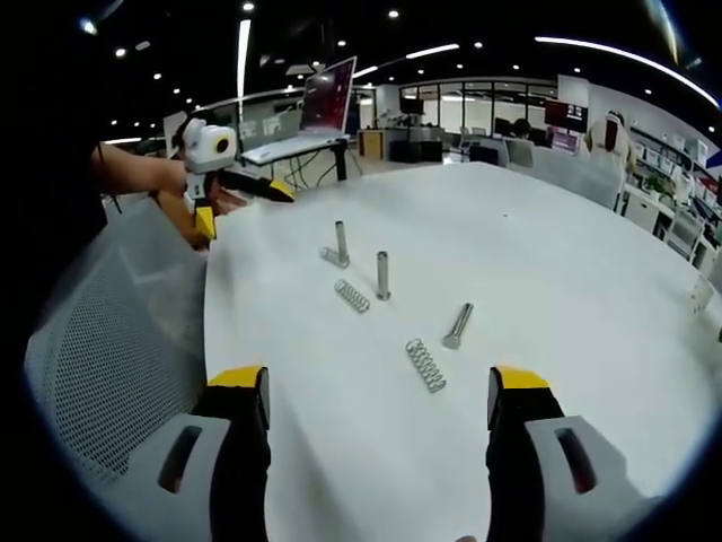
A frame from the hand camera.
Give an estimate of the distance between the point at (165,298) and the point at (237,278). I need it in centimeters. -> 12.3 cm.
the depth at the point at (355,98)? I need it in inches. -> 192.9 in.
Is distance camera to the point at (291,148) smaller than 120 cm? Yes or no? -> Yes.
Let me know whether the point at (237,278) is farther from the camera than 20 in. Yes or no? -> No.
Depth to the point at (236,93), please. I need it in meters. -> 3.927 m.
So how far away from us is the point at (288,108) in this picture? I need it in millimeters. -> 4599 mm.
